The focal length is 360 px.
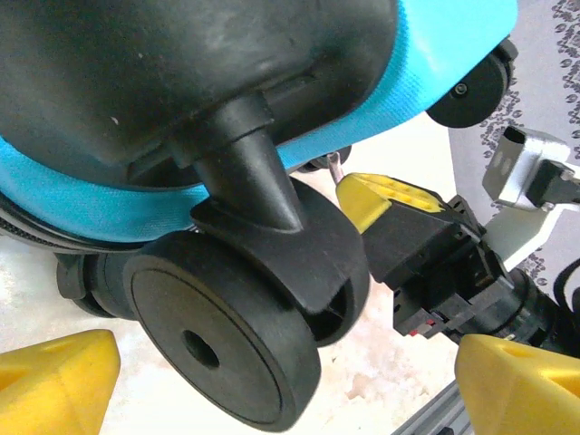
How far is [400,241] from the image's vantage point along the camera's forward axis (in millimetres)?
217

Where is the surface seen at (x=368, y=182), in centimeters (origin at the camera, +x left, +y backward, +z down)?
(-5.4, -22.8, -2.4)

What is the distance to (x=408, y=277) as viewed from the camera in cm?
23.0

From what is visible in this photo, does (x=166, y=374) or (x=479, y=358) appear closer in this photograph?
(x=479, y=358)

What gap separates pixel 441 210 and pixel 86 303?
0.713 feet

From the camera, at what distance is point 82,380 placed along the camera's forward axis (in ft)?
0.26

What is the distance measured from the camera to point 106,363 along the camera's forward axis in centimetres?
8.9

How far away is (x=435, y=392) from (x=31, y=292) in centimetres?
51.5

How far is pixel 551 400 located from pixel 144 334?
229 millimetres

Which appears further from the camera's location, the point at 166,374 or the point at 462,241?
the point at 166,374

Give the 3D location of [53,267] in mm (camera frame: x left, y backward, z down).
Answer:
(135, -206, 28)

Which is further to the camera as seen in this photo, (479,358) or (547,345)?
(547,345)

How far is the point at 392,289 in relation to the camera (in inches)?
9.35

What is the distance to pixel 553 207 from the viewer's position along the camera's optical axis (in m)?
0.19

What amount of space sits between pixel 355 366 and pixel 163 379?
0.22 m

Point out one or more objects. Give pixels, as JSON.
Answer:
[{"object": "black wheel", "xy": [227, 335]}]

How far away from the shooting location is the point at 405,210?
207 millimetres

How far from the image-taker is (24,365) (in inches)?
2.79
